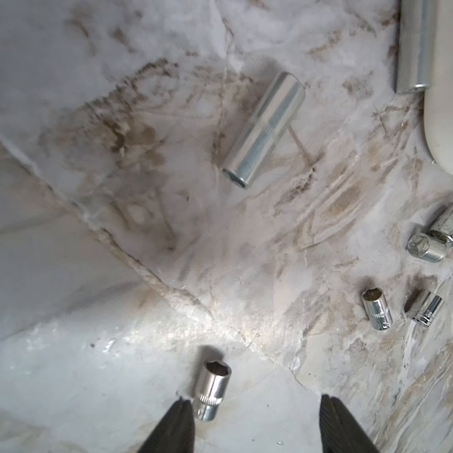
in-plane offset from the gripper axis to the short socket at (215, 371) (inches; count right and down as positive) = -1, 1
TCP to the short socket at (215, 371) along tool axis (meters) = 0.04
